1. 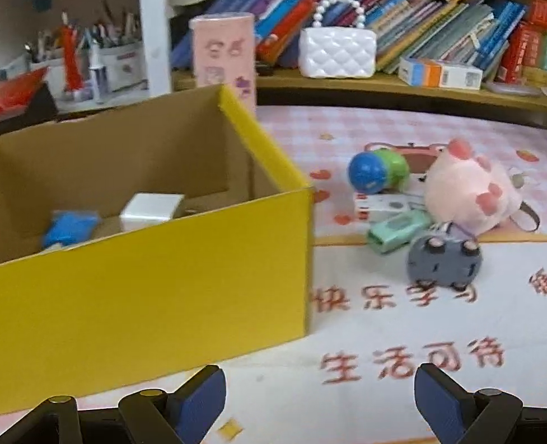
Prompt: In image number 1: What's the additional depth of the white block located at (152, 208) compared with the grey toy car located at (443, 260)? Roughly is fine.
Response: 7 cm

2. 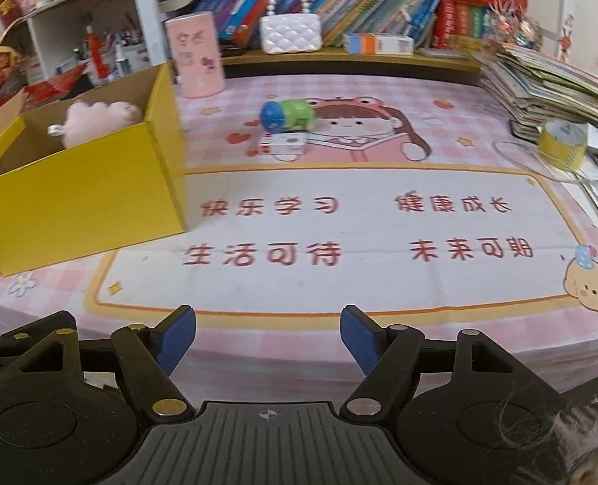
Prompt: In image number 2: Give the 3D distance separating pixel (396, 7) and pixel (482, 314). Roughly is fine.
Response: 66 cm

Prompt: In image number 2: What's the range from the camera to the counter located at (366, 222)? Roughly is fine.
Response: 30 cm

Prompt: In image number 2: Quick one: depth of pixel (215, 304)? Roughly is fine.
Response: 24 cm

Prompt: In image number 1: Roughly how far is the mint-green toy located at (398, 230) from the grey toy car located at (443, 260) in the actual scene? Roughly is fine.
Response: 6 cm

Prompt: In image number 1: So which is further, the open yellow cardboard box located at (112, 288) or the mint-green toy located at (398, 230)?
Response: The mint-green toy

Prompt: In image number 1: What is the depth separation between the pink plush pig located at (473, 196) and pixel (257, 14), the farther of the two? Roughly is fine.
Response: 34 cm

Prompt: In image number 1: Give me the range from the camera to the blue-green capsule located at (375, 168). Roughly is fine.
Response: 38 cm

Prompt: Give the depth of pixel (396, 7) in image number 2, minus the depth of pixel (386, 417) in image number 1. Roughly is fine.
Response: 34 cm

